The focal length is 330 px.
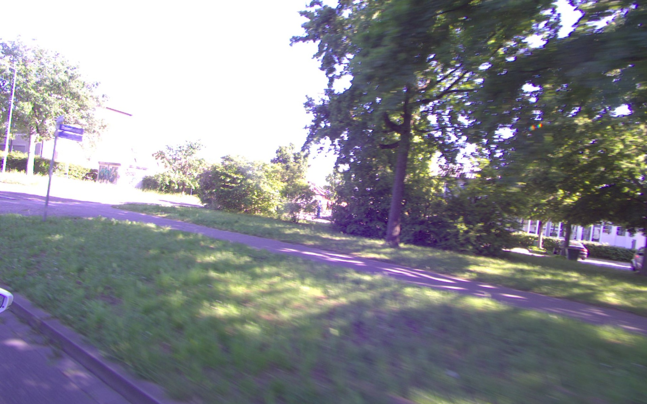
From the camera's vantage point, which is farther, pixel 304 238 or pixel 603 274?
pixel 603 274

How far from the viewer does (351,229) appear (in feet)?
53.6

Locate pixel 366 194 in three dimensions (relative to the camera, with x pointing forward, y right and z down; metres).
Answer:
(16.03, 1.98, -0.76)

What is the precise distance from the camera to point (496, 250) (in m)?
14.2

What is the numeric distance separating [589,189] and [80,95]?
116 feet

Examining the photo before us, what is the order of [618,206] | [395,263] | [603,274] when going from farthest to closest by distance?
[618,206] > [603,274] > [395,263]

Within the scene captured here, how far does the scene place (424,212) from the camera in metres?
14.6

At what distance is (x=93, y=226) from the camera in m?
8.98

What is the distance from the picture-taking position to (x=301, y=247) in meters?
10.8

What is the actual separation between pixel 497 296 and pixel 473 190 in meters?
7.70

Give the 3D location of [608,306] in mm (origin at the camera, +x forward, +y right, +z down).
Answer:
(6981, 5953, 1926)

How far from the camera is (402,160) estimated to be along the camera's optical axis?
11.8 meters

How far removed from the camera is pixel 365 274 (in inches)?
287

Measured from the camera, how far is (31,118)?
27415 mm

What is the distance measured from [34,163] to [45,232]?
3666cm

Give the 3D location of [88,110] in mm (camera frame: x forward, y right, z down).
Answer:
(30350, -21569, -8792)

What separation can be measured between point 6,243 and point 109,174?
36.9 metres

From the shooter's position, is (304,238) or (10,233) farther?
(304,238)

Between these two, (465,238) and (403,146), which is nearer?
(403,146)

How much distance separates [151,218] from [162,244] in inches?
285

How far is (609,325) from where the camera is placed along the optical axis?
18.6ft

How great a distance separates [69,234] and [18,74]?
91.2 feet

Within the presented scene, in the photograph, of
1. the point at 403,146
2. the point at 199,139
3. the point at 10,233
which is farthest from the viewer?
the point at 199,139
